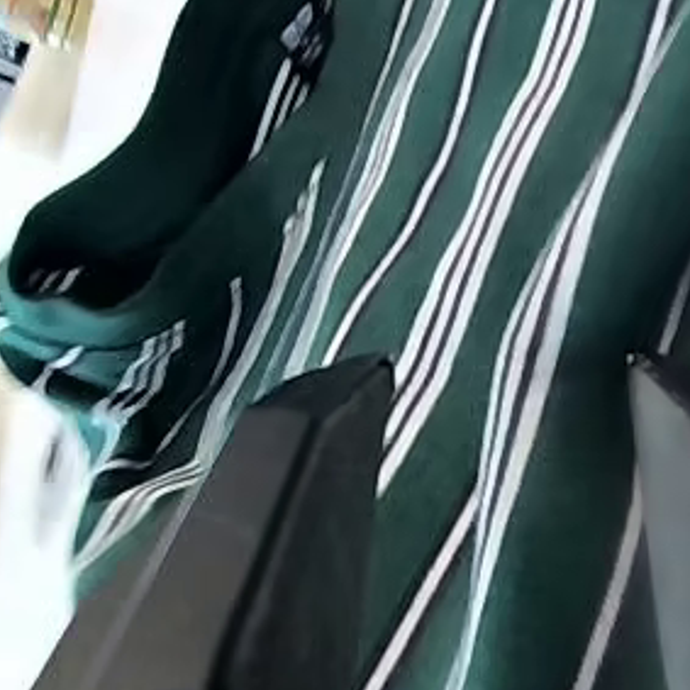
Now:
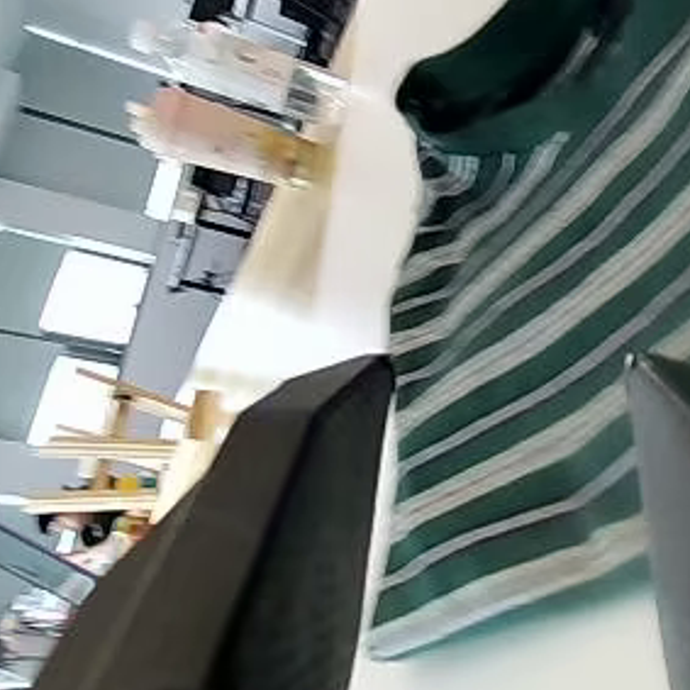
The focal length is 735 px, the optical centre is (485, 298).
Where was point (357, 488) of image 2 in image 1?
on the gripper
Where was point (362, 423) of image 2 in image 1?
on the gripper
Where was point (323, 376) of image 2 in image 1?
on the gripper
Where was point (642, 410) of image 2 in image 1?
on the gripper
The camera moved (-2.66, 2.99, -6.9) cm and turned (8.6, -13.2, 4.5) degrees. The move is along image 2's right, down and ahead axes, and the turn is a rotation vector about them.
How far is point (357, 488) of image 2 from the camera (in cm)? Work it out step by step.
In image 1: it moves with the camera, so can't triangulate
Depth ≈ 8.4 cm
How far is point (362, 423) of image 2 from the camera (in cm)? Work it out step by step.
In image 1: it moves with the camera, so can't triangulate
Depth ≈ 8.6 cm
